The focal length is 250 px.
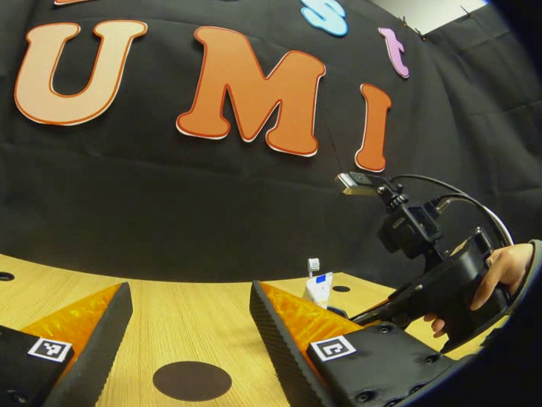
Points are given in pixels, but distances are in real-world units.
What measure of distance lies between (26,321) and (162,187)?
0.42 m

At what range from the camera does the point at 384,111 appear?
75.1 centimetres

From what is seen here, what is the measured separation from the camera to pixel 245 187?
58.2cm

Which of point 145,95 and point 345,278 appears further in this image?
point 345,278

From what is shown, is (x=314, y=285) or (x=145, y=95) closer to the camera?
(x=314, y=285)

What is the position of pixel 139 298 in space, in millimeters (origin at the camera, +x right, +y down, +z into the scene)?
(-258, 238, 434)

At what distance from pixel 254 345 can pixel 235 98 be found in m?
0.56

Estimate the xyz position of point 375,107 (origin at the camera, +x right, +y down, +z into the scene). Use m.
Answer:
(0.381, -0.340, 0.728)

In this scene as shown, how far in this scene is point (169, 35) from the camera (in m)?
0.40

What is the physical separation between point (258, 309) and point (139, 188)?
1.453ft

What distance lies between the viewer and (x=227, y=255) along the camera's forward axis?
1.996ft

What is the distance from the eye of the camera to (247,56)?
1.621 ft

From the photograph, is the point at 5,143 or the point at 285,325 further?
the point at 5,143

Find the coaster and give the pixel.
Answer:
[191, 380]

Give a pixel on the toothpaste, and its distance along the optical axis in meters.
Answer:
[318,288], 0.281 meters

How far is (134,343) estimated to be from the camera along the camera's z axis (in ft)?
0.92

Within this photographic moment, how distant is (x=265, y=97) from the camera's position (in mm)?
543

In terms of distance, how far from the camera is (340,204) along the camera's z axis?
72.3 centimetres

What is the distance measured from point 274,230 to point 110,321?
1.864 feet
